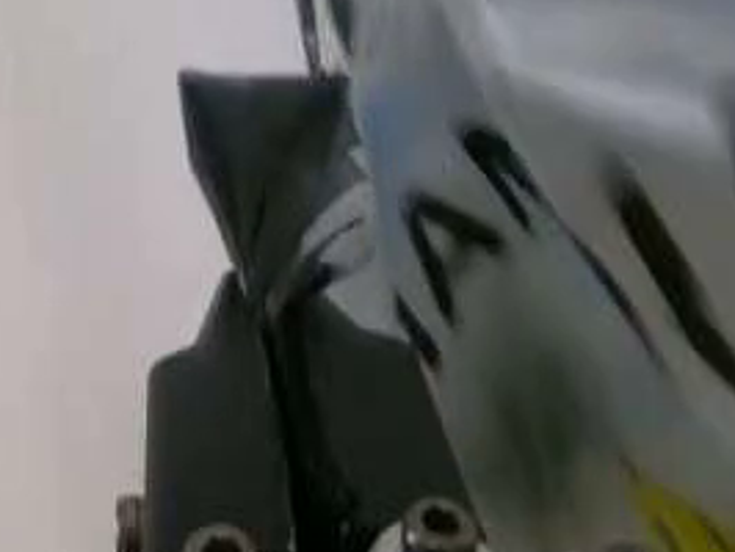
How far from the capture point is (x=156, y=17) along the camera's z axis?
14.45 inches

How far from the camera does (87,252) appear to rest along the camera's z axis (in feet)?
1.438

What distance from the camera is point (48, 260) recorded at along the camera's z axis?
460mm

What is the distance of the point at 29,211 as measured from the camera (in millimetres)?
457

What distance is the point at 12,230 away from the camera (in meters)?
0.471

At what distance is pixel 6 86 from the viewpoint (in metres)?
0.438

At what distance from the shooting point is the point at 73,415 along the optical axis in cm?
48.7
